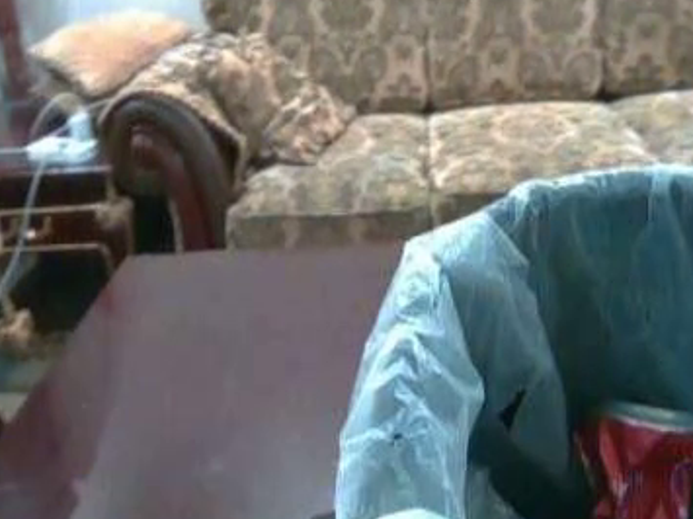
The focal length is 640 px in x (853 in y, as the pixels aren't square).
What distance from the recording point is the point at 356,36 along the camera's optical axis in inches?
83.01

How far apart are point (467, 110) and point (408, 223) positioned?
1.794 feet

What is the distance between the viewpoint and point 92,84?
6.537 ft

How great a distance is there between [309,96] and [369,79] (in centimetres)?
28.4

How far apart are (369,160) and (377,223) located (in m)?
0.171

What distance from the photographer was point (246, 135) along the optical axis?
180.7 centimetres

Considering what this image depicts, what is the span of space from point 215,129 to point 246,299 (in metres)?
0.686

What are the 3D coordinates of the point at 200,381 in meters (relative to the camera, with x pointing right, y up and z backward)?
(-0.221, -0.138, -0.938)

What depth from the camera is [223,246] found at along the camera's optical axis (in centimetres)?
175.8

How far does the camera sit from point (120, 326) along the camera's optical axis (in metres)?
1.087

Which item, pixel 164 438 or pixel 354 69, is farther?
pixel 354 69

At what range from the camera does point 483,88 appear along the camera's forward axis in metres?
2.083

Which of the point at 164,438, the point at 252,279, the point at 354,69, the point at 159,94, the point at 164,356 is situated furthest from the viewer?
the point at 354,69

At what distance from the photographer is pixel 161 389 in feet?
3.040

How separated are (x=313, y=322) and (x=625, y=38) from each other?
57.36 inches

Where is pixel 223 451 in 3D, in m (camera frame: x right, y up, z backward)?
(-0.161, -0.187, -0.808)

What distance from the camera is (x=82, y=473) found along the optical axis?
789 millimetres

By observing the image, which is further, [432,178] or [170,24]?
[170,24]

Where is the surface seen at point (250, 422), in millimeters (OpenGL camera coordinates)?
(-131, -166, -848)

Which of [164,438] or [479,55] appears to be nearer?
[164,438]

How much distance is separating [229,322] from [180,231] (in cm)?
73.7

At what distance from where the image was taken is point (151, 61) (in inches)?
82.24

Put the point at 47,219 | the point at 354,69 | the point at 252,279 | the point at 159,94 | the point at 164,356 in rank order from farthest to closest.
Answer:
the point at 354,69 > the point at 47,219 > the point at 159,94 > the point at 252,279 > the point at 164,356
